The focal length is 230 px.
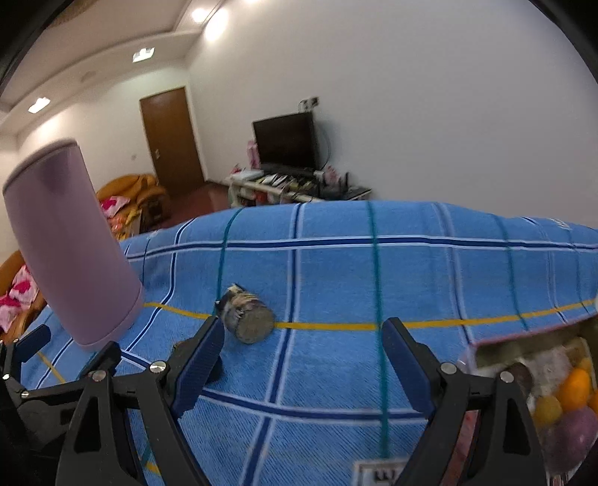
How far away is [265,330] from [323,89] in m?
1.66

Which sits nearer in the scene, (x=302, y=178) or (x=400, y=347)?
(x=400, y=347)

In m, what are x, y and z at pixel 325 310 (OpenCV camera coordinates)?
(0.021, 0.047, 0.199)

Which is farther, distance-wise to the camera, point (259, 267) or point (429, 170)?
point (429, 170)

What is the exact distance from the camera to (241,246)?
238 millimetres

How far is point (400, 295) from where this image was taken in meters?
0.19

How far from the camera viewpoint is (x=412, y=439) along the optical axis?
98 mm

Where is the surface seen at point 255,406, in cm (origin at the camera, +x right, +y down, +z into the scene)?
(-3.3, 10.5, 13.6)

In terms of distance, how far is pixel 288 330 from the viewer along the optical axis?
0.19m

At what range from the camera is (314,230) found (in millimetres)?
228

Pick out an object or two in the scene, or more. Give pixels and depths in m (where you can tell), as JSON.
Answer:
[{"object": "orange fruit", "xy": [576, 389]}, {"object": "purple container", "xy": [71, 247]}, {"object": "TV", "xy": [286, 141], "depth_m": 1.626}, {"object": "brown fruit", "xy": [215, 371]}, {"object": "open box", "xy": [531, 331]}]

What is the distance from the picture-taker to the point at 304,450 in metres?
0.11

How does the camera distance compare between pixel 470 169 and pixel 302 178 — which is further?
pixel 302 178

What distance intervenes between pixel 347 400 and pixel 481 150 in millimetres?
1216

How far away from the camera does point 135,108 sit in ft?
8.29

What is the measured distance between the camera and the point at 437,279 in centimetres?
18.6

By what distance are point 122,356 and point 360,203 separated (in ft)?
1.00

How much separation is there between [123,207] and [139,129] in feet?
4.97
